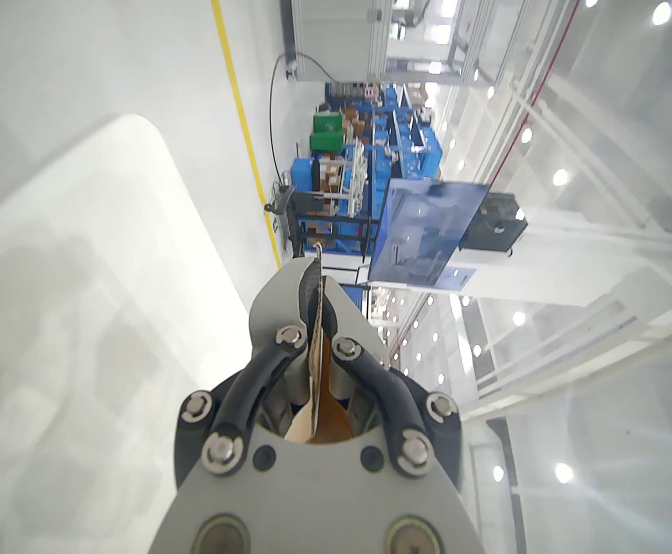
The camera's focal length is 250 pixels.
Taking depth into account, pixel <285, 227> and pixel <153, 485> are 283.4 cm apart.
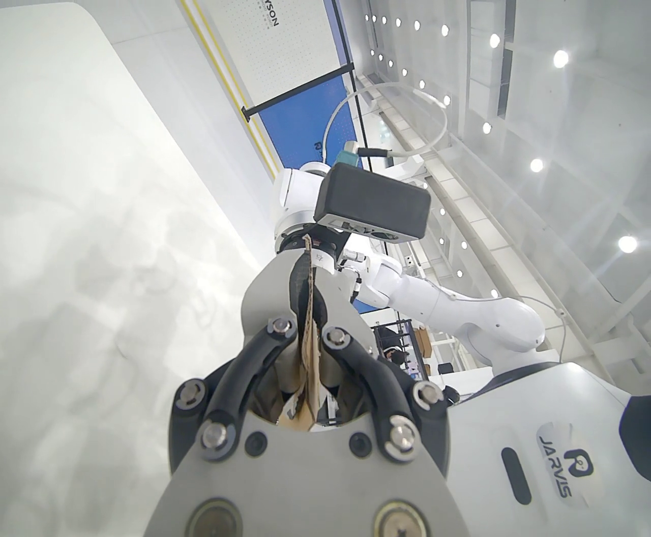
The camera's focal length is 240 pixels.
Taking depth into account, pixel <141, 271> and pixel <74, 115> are 18.8 cm apart.
